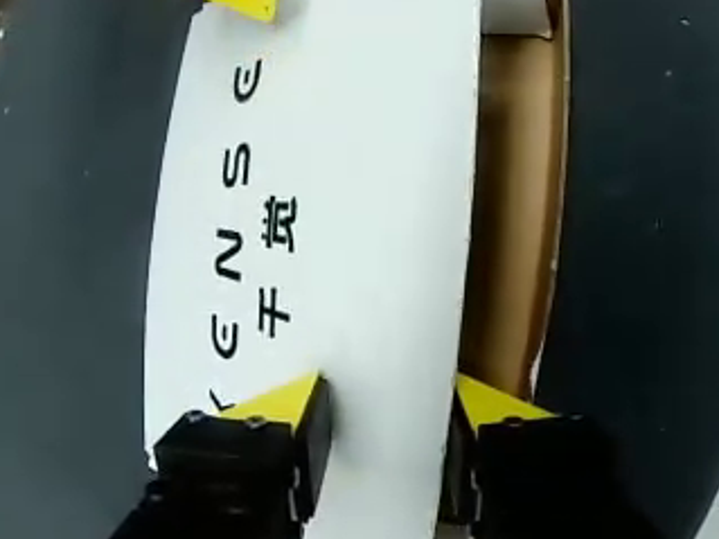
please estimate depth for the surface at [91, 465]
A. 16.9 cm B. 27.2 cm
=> B
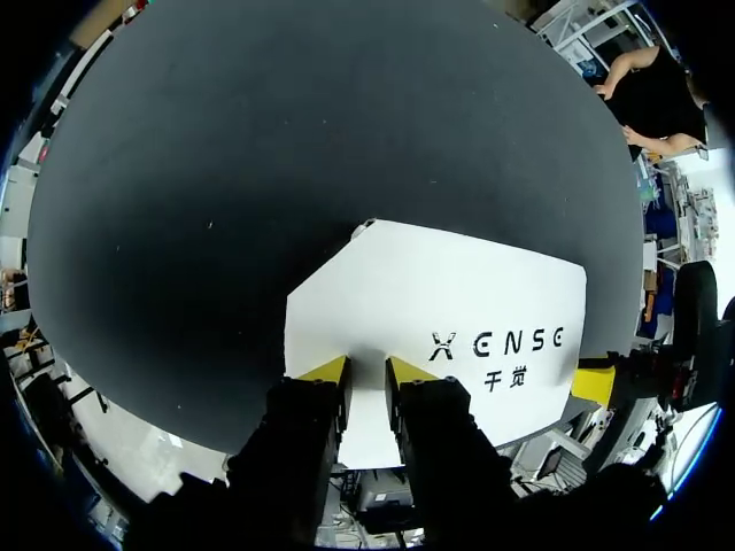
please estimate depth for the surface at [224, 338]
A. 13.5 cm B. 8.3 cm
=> A
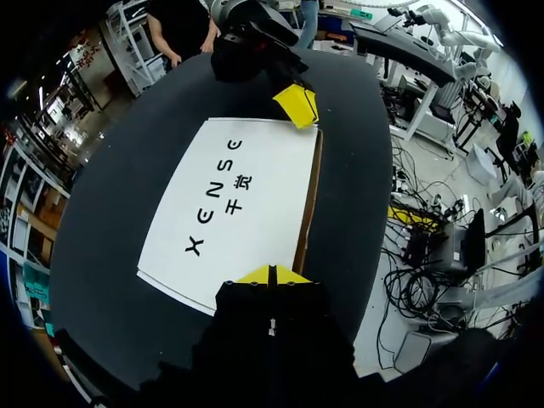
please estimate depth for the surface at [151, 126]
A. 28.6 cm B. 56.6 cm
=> A
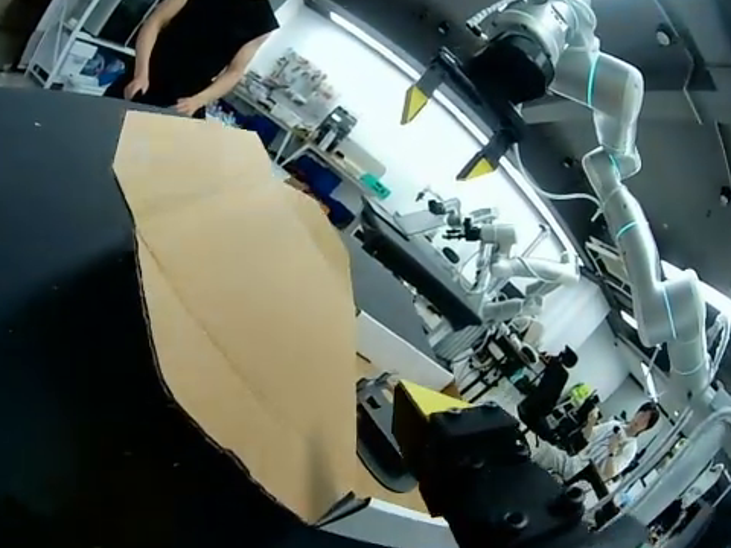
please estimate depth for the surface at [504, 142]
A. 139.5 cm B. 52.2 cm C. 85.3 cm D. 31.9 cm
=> D
